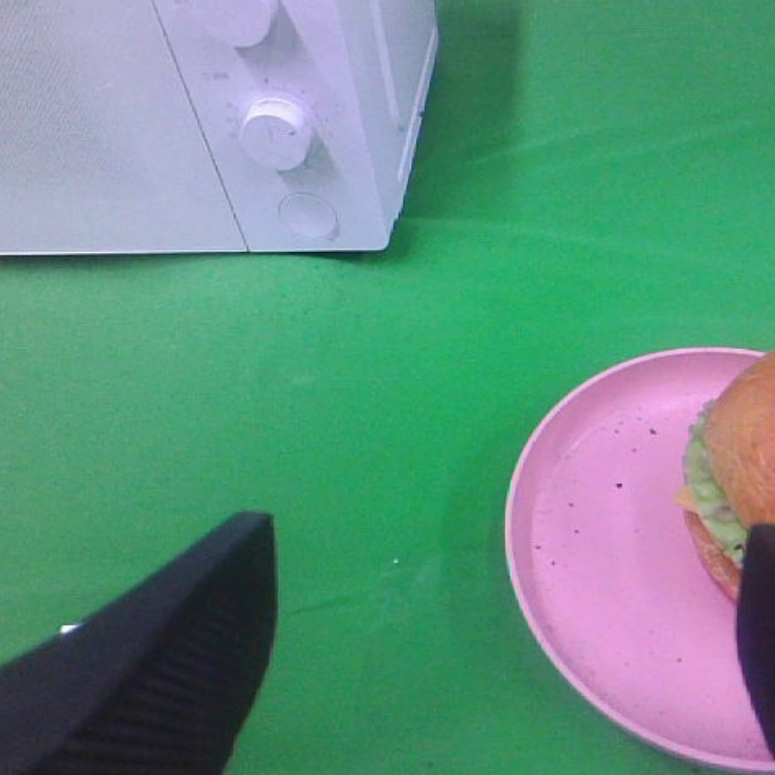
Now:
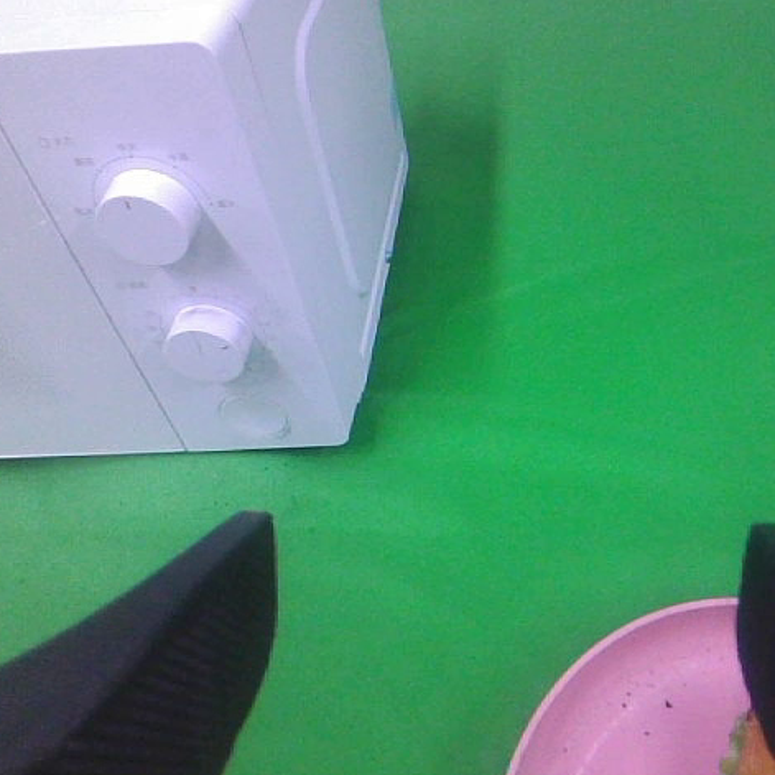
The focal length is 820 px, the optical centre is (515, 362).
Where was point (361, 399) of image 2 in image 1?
[397, 217]
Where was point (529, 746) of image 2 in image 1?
[536, 440]
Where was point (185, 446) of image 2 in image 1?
[247, 247]
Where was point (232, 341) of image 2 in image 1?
[298, 127]
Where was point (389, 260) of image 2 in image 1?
[421, 114]
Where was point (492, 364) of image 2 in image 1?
[512, 199]
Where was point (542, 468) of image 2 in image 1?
[553, 274]
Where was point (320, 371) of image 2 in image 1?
[367, 170]
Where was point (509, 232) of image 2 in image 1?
[529, 101]
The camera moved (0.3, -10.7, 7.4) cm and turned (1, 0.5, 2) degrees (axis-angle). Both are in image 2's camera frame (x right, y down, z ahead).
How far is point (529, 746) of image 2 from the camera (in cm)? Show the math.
Match in image 1: (536, 440)
Lens distortion: small
With the camera's turn undone = (536, 440) rotated by (-1, -0.5, -2) degrees = (532, 454)
Parallax in y = 454 − 746 = -292 px
Pixels from centre = 454 − 362 = 92 px
Depth = (focal length × move down − pixels from centre × move ahead) ÷ parallax = (820 × (-10.7) − 92 × 7.4) ÷ (-292) = (-8774 − 680.8) ÷ (-292) = -9454.8 ÷ (-292) = 32.4 cm
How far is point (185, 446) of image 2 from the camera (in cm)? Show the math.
Match in image 1: (247, 247)
Lens distortion: small
With the camera's turn undone = (247, 247) rotated by (-1, -0.5, -2) degrees = (236, 271)
Parallax in y = 271 − 446 = -175 px
Pixels from centre = 271 − 362 = -91 px
Depth = (focal length × move down − pixels from centre × move ahead) ÷ parallax = (820 × (-10.7) − (-91) × 7.4) ÷ (-175) = (-8774 − (-673.4)) ÷ (-175) = -8100.6 ÷ (-175) = 46.3 cm
